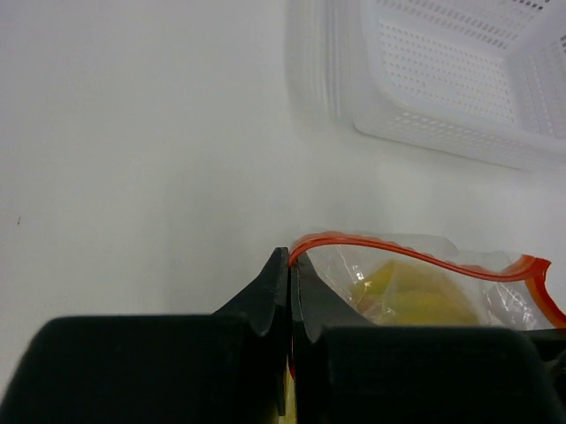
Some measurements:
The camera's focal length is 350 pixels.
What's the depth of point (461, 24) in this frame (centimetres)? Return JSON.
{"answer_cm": 48.3}
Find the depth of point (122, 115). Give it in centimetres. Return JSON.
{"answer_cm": 30.9}
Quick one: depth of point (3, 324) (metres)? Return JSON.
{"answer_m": 0.235}
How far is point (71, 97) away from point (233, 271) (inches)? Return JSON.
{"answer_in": 8.2}
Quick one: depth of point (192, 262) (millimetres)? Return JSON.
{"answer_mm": 288}
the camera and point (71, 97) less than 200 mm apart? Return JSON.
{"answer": false}
